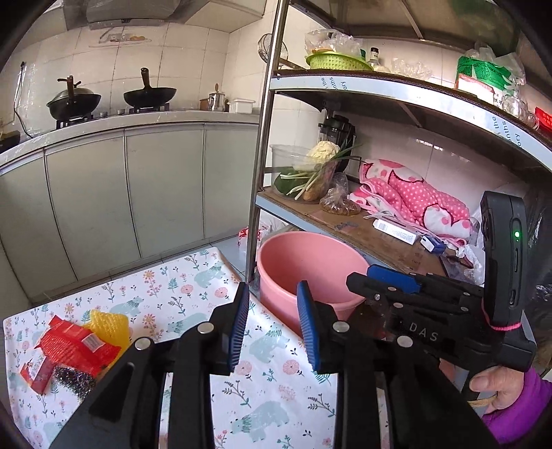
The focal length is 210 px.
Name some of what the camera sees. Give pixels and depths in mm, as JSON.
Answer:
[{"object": "floral worktop", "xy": [193, 294], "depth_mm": 327}]

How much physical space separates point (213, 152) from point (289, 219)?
64.5 centimetres

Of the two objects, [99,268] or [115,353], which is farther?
[99,268]

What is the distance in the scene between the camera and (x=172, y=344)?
2.79 inches

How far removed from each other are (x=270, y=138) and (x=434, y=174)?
2.875ft

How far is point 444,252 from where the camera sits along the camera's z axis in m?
0.476

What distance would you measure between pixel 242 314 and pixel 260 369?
0.187m

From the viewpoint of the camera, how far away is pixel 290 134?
102.8 centimetres

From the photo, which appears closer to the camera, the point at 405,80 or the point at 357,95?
the point at 405,80

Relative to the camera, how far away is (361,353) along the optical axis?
0.202 feet

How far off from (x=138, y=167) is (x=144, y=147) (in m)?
0.092

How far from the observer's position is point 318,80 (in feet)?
1.391

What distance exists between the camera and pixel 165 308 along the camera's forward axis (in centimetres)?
28.9

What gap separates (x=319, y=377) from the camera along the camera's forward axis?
22.2cm

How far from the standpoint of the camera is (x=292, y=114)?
98.0cm

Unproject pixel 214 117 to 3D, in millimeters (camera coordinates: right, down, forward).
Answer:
(-295, -580, 904)

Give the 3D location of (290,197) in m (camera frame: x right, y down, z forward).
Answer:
(0.049, -0.116, 0.644)

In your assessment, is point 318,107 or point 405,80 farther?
point 318,107
